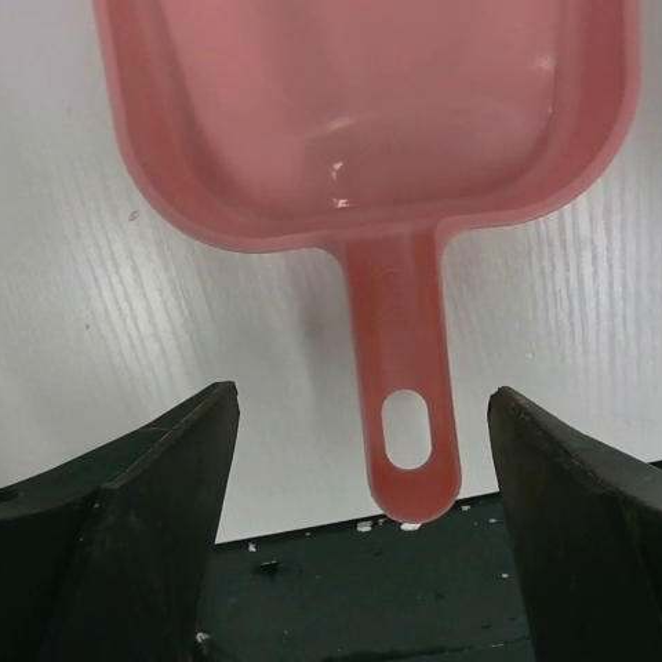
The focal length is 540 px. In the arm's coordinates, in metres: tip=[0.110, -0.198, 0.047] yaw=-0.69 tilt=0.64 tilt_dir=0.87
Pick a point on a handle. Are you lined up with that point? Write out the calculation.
Handle: at (393, 269)
Going straight down, the gripper lands at: (359, 401)
Error right in the image ≈ 0.009 m
Error up in the image ≈ 0.036 m
Image right, in the arm's axes = (cos(yaw), sin(yaw)) = (cos(-0.69), sin(-0.69)) = (0.771, -0.637)
Image up, in the arm's axes = (-sin(yaw), cos(yaw)) = (0.637, 0.771)
Move = error right × image right + error up × image up = 0.009 × (0.771, -0.637) + 0.036 × (0.637, 0.771) = (0.030, 0.022) m
Goal = tip + move = (0.110, -0.198) + (0.030, 0.022) = (0.140, -0.176) m
Length of the move = √(0.030² + 0.022²) = 0.037 m
Lined up (within 0.02 m)? 0.037 ≥ 0.02, so no
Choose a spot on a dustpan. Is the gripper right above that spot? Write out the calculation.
Dustpan: at (366, 131)
Going straight down, the gripper lands at: (359, 401)
Error right in the image ≈ 0.002 m
Error up in the image ≈ 0.075 m
Image right, in the arm's axes = (cos(yaw), sin(yaw)) = (cos(-0.69), sin(-0.69)) = (0.771, -0.637)
Image up, in the arm's axes = (-sin(yaw), cos(yaw)) = (0.637, 0.771)
Move = error right × image right + error up × image up = 0.002 × (0.771, -0.637) + 0.075 × (0.637, 0.771) = (0.049, 0.057) m
Goal = tip + move = (0.110, -0.198) + (0.049, 0.057) = (0.159, -0.141) m
Length of the move = √(0.049² + 0.057²) = 0.075 m
Lined up (within 0.02 m)? 0.075 ≥ 0.02, so no
